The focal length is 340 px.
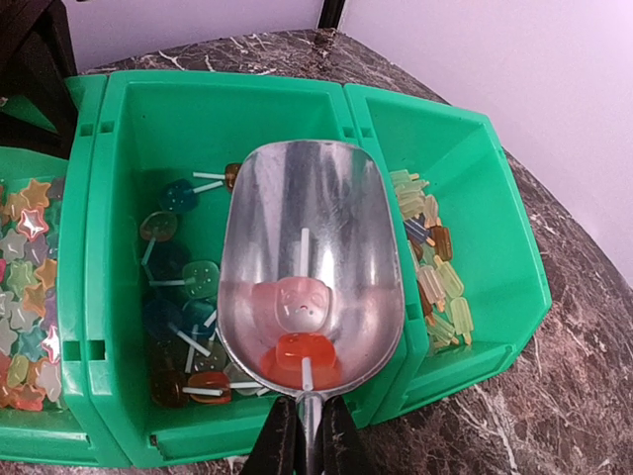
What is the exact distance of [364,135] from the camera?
0.159 m

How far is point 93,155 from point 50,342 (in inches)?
4.28

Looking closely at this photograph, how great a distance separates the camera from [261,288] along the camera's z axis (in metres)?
0.104

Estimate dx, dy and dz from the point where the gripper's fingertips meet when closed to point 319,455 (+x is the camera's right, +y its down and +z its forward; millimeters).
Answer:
(3, 3, -20)

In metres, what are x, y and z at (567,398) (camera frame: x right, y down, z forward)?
(0.233, 0.143, 0.218)

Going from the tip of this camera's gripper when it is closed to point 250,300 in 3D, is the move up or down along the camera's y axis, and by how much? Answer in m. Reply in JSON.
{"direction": "up", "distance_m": 0.033}

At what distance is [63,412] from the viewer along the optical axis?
0.130 m

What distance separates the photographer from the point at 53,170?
6.75 inches

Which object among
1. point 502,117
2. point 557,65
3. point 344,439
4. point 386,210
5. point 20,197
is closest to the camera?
point 344,439

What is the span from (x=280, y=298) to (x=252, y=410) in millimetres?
78

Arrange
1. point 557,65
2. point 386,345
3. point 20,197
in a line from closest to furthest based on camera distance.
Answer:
point 386,345
point 20,197
point 557,65

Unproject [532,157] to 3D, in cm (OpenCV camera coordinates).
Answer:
(34.4, -12.3, 43.0)

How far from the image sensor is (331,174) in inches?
4.78

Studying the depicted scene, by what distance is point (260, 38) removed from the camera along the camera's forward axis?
1.578 ft

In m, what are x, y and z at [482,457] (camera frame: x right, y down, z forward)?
(0.122, 0.154, 0.181)

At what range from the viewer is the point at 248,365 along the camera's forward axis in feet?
0.300

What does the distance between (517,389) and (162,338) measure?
26.0 cm

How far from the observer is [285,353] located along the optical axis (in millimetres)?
94

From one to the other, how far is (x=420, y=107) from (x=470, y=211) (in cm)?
8.8

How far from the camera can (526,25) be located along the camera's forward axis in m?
0.345

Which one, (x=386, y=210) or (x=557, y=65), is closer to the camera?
(x=386, y=210)

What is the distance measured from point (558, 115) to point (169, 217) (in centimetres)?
50.2

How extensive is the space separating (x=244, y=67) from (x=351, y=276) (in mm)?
393

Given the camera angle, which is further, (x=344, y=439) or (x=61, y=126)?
(x=61, y=126)

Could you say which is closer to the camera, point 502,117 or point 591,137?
point 591,137

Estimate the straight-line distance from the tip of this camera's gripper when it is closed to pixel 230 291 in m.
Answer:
0.044

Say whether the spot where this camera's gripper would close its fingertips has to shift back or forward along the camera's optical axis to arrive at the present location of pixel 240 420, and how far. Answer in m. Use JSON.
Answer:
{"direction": "forward", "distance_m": 0.041}
